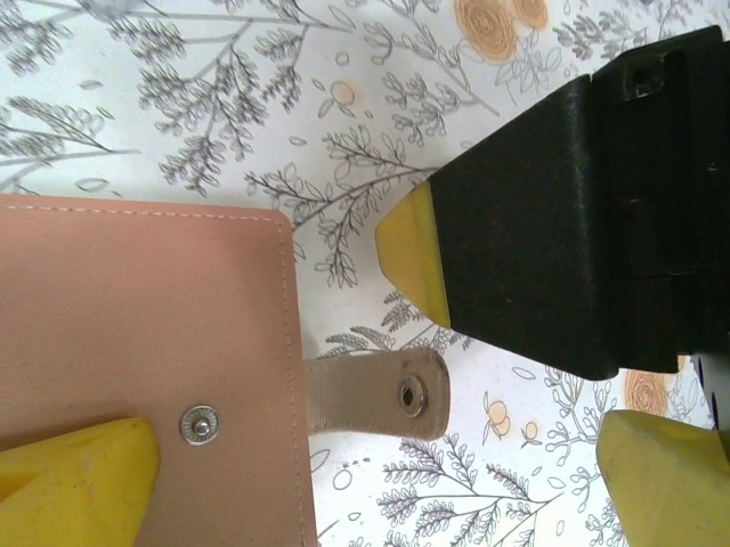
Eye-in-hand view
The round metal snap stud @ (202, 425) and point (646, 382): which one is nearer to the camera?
the round metal snap stud @ (202, 425)
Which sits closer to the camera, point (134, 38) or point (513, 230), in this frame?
point (513, 230)
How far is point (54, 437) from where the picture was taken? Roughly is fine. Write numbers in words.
eighty-six millimetres
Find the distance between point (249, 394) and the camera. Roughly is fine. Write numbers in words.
one hundred seven millimetres
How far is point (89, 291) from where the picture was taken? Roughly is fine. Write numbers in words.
ninety-two millimetres
